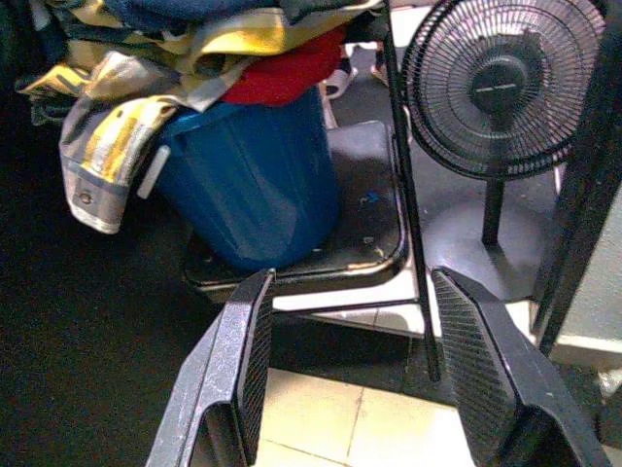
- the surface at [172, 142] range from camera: 0.413 meters
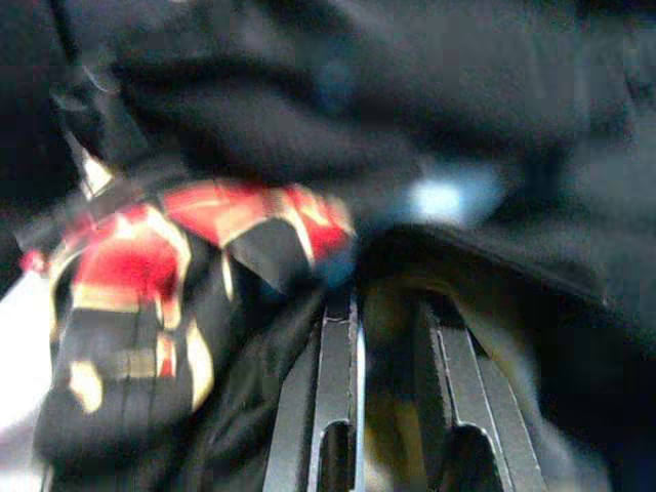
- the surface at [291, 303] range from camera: 0.085 meters
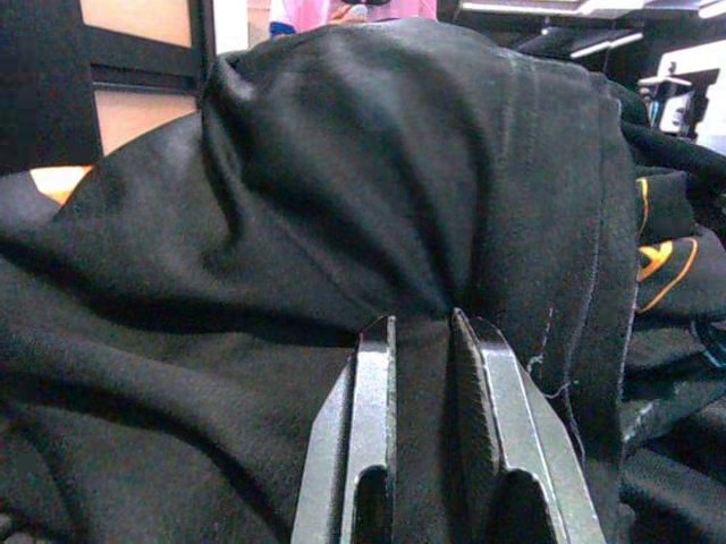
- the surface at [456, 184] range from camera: 0.110 meters
